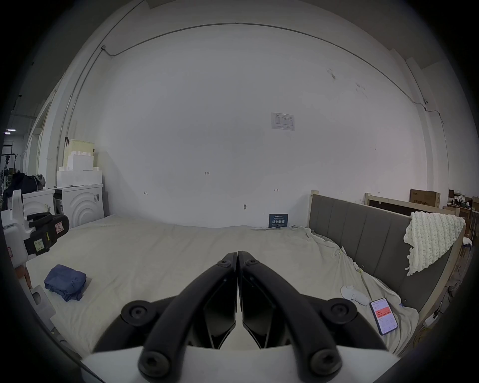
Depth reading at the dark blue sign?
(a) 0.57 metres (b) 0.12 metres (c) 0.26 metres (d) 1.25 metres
d
